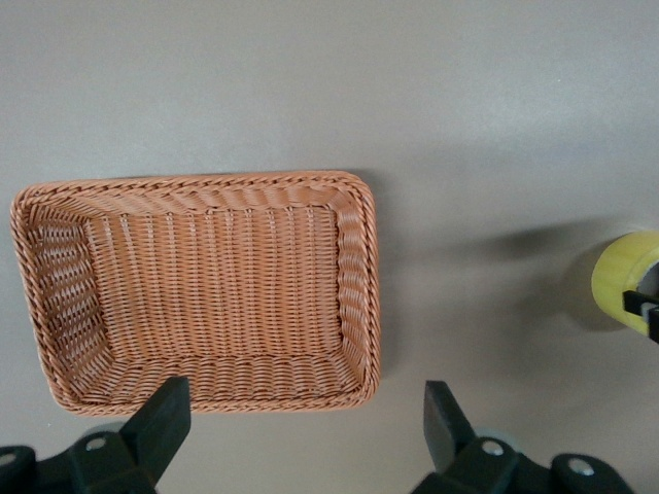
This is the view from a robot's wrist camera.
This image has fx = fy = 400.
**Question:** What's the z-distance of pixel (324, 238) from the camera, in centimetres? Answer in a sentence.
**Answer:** The depth is 43.5 centimetres.

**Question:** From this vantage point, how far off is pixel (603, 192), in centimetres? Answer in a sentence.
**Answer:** I'd say 43.5 centimetres.

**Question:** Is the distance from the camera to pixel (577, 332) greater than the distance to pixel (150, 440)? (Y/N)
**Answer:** Y.

